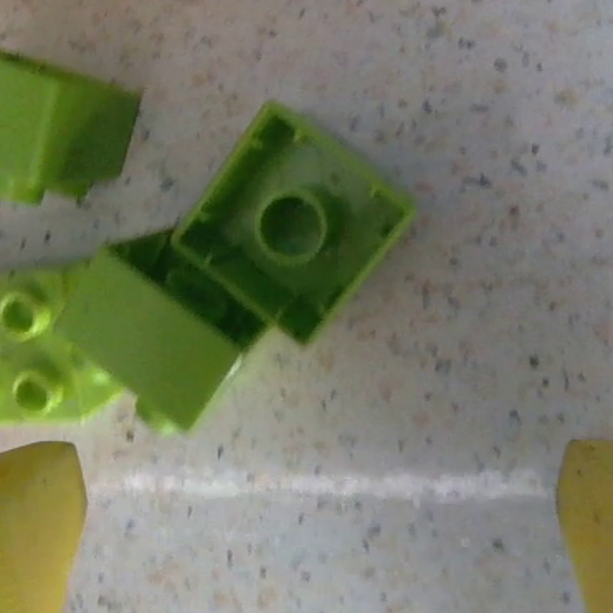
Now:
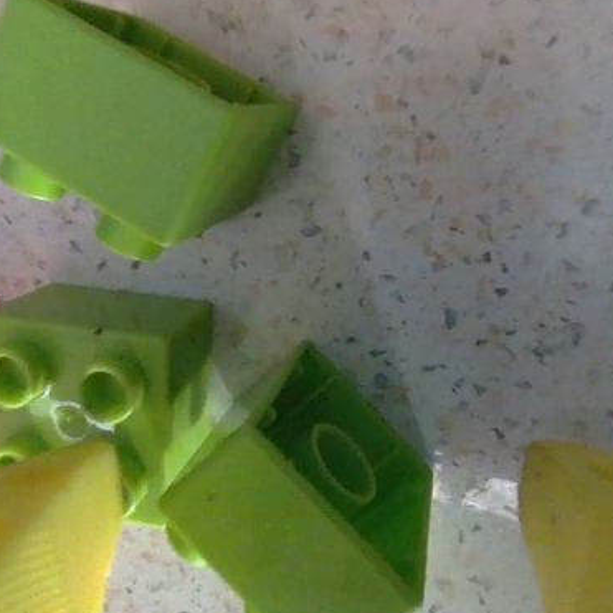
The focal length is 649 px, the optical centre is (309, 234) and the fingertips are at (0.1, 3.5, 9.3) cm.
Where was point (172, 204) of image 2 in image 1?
[31, 148]
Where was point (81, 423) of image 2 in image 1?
[10, 347]
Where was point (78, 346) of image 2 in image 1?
out of view
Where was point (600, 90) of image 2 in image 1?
[342, 39]
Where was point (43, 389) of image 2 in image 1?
out of view
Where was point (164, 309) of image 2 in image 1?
[65, 260]
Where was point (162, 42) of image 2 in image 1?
[23, 56]
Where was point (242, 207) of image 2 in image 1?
[113, 174]
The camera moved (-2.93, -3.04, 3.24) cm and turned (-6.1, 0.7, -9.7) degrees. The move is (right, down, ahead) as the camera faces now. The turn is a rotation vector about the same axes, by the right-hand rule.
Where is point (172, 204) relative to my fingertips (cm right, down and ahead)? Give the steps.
In image 1: (31, 148)
Lens distortion: small
With the camera's turn undone = (31, 148) rotated by (6.1, -0.7, 9.7) degrees = (40, 28)
Parallax in y = 28 - 204 = -176 px
Pixels from centre = 28 - 234 = -206 px
Depth = (focal length * move down - pixels from centre * move ahead) / parallax = (649 * (-3.04) - (-206) * 3.24) / (-176) = (-1972.96 - (-667.44)) / (-176) = -1305.52 / (-176) = 7.4 cm
Right of the camera = (x - centre x) * depth / focal length = (172 - 309) * 7.4 / 649 = -1.6 cm
Down from the camera = (y - centre y) * depth / focal length = (204 - 234) * 7.4 / 649 = -0.3 cm
Offset = (right, down, depth) - fingertips = (-1.6, -0.3, 7.4) - (0.1, 3.5, 9.3) = (-1.7, -3.8, -1.9) cm
Between the fingers? no
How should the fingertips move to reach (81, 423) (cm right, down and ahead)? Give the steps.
In image 1: (10, 347)
Lens distortion: small
With the camera's turn undone = (10, 347) rotated by (6.1, -0.7, 9.7) degrees = (-6, 225)
Parallax in y = 225 - 423 = -198 px
Pixels from centre = 225 - 234 = -9 px
Depth = (focal length * move down - pixels from centre * move ahead) / parallax = (649 * (-3.04) - (-9) * 3.24) / (-198) = (-1972.96 - (-29.16)) / (-198) = -1943.8 / (-198) = 9.8 cm
Right of the camera = (x - centre x) * depth / focal length = (81 - 309) * 9.8 / 649 = -3.4 cm
Down from the camera = (y - centre y) * depth / focal length = (423 - 234) * 9.8 / 649 = 2.9 cm
Offset = (right, down, depth) - fingertips = (-3.4, 2.9, 9.8) - (0.1, 3.5, 9.3) = (-3.5, -0.6, 0.5) cm
Between the fingers? maybe
